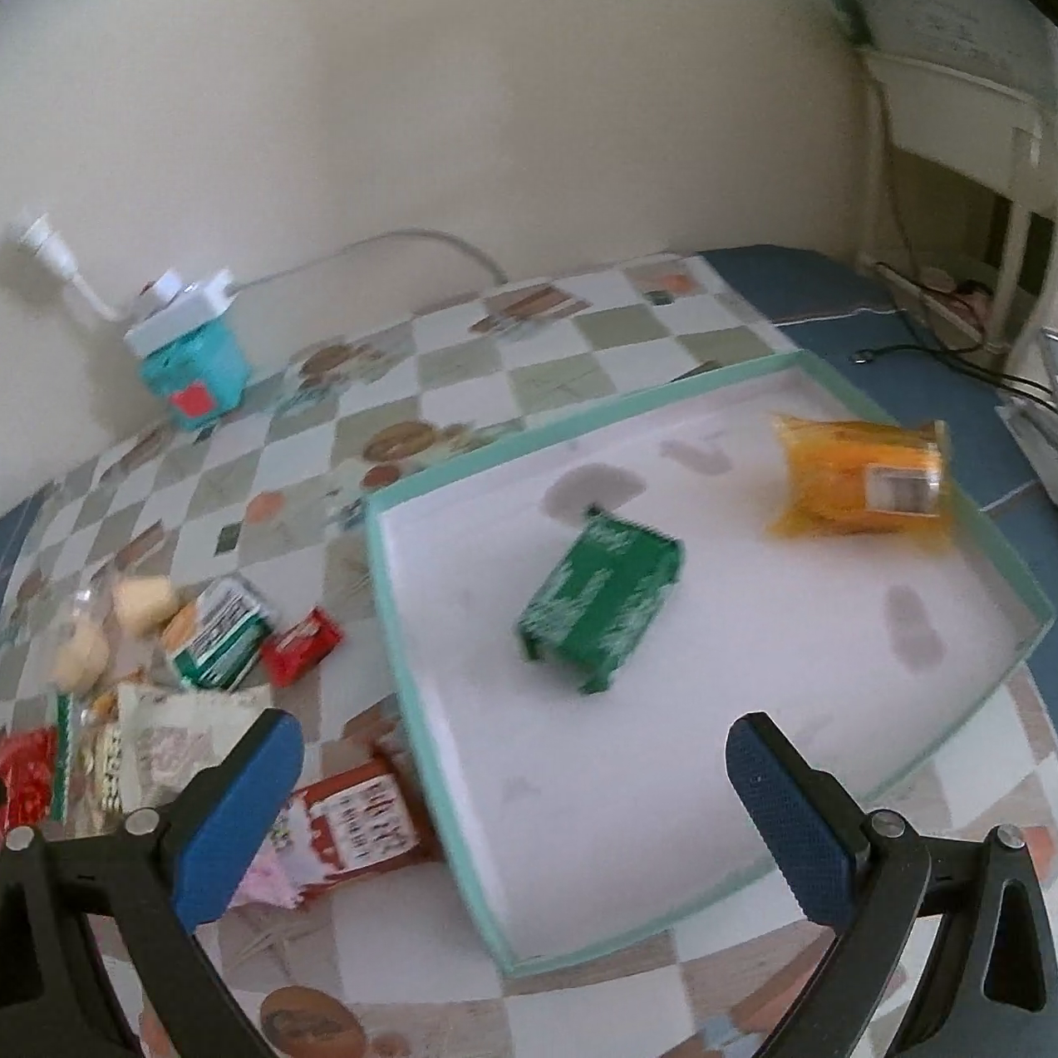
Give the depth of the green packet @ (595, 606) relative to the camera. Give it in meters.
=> 0.203 m
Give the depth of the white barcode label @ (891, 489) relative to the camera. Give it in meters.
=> 0.193 m
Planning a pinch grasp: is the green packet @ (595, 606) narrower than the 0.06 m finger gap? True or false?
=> true
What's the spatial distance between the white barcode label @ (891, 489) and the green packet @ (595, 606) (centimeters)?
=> 15.7 cm
